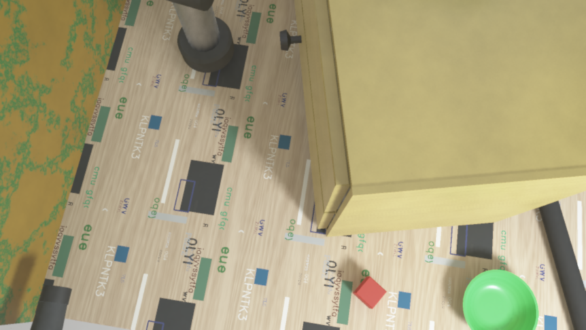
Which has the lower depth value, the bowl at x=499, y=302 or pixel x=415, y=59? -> Of pixel x=415, y=59 and the bowl at x=499, y=302, the one nearer the lens is pixel x=415, y=59.
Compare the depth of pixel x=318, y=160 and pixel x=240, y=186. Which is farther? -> Ranking pixel x=318, y=160 and pixel x=240, y=186 by depth, the farther comes out as pixel x=240, y=186.
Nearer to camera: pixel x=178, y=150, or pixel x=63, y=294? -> Checking pixel x=178, y=150 against pixel x=63, y=294, the one with less depth is pixel x=63, y=294.
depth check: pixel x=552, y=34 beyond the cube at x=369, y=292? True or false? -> False.
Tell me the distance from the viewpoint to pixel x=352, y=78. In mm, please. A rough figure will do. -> The camera is separated from pixel x=352, y=78 by 381 mm.
